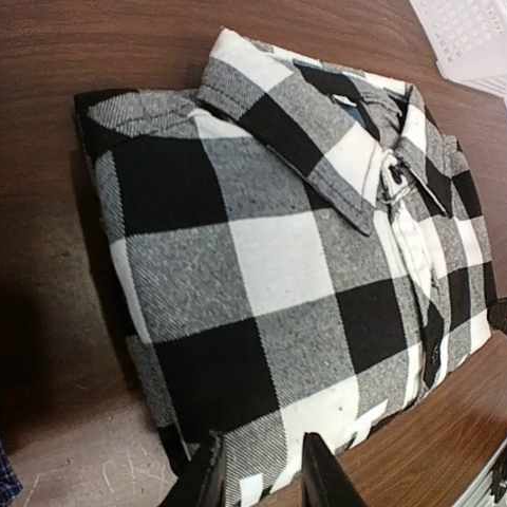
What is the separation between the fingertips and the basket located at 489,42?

Roughly 14.4 inches.

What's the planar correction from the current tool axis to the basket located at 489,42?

Right 8.3 inches, up 6.9 inches.

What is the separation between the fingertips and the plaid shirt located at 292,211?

Roughly 3.4 inches.

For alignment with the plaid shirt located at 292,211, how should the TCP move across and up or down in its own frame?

Right 0.4 inches, up 1.9 inches.

